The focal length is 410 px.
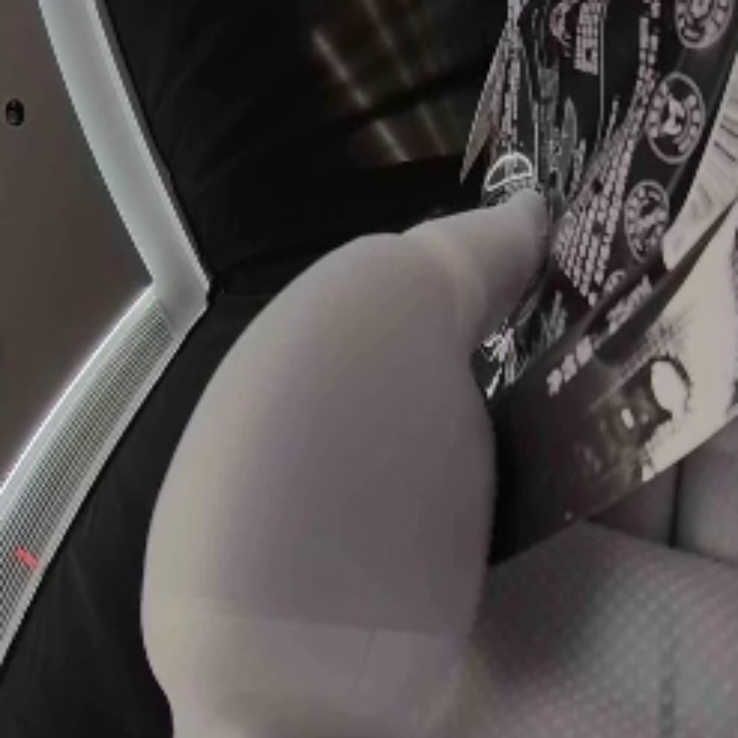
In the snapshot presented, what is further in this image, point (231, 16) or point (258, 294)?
point (258, 294)

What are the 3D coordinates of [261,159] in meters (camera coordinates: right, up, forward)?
(-0.380, 0.554, 1.294)

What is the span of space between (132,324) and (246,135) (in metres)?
0.648

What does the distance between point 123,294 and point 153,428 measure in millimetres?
391

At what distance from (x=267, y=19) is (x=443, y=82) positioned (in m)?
0.558

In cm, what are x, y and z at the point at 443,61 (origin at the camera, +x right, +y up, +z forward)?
(18.8, 68.2, 97.7)

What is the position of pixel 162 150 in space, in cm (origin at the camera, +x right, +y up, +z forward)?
(-78.1, 60.6, 132.8)

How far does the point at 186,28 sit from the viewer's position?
1.073 m

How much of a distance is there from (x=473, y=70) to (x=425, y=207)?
0.388m

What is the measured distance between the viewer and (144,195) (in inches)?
51.54

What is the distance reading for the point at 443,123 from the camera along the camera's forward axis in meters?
1.090

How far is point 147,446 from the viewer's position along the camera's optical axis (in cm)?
117.6

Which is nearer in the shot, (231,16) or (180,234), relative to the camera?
(231,16)

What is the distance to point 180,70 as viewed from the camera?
1152 mm

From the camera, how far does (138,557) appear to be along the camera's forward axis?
907 mm

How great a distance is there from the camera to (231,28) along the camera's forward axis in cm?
105.7

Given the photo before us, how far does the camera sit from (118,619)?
2.636 ft

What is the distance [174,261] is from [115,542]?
0.843 meters

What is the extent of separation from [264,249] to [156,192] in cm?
44.0

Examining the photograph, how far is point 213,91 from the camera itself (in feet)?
3.871
